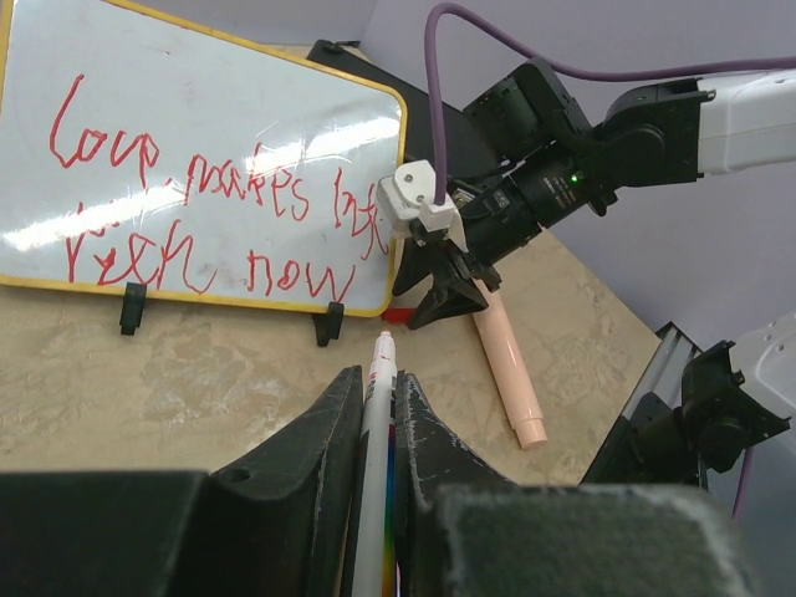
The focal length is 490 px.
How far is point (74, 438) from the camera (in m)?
0.296
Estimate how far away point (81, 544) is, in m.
0.029
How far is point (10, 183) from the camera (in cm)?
31.5
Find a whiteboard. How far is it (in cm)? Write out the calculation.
Position in the image: (180, 161)
Endpoints: (183, 300), (207, 30)
Apparent span = √((207 − 183)² + (300 − 30)²) = 271 px
Real span ≈ 21.0 cm
Distance = focal length × real span ÷ apparent span = 490 × 21.0 ÷ 271 = 38.0 cm
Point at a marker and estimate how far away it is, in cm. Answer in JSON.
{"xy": [368, 569], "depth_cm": 8.4}
